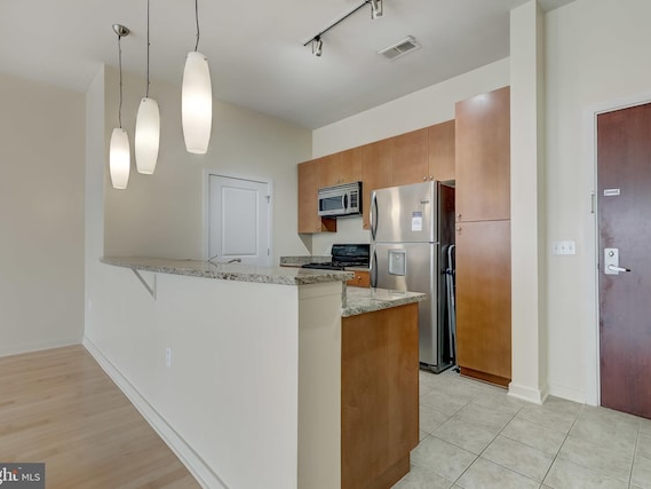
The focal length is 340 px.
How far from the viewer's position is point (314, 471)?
1180 mm

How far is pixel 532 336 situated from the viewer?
242 centimetres

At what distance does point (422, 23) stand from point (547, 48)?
97cm

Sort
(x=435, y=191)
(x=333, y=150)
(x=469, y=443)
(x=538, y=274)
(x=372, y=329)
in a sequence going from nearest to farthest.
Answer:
(x=372, y=329) < (x=469, y=443) < (x=538, y=274) < (x=435, y=191) < (x=333, y=150)

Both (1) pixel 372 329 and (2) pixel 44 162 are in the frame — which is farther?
(2) pixel 44 162

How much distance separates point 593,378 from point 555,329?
377 millimetres

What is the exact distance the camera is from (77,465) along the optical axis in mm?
1737

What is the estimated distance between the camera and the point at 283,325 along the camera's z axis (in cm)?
118

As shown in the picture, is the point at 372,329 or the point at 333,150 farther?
the point at 333,150

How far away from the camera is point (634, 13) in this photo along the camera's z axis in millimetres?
2176

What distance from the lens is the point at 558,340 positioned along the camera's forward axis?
8.09 ft

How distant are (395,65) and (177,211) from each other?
270cm

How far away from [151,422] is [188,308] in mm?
912

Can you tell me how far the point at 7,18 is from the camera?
8.39ft

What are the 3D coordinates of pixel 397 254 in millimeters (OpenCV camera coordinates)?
(715, 102, 3303)

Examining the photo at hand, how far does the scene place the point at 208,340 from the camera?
1.61 metres

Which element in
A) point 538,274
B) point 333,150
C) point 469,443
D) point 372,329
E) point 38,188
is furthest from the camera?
point 333,150

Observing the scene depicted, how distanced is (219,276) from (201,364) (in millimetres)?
574

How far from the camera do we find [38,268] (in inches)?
144

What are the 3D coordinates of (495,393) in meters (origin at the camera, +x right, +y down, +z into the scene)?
(1.32, 1.15, 2.56)

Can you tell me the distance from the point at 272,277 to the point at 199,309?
73cm

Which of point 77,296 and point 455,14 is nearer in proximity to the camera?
point 455,14

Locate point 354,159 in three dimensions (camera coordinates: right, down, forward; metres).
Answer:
(0.36, -1.05, 4.15)
